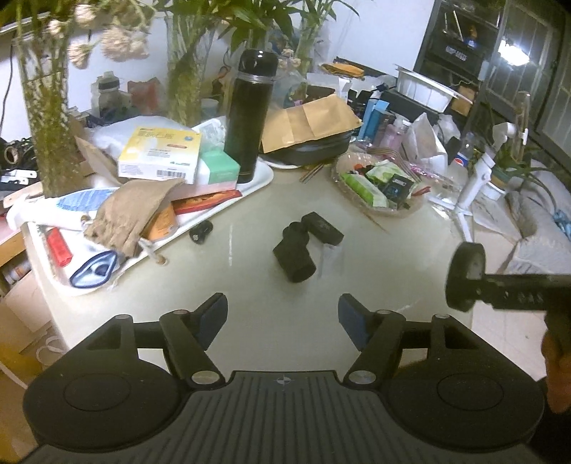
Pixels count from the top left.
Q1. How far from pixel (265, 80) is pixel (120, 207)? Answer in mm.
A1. 283 mm.

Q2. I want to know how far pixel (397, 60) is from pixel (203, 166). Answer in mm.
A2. 1332 mm.

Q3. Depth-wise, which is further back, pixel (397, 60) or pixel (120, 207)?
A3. Pixel (397, 60).

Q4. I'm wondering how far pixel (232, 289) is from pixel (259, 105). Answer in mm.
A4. 291 mm.

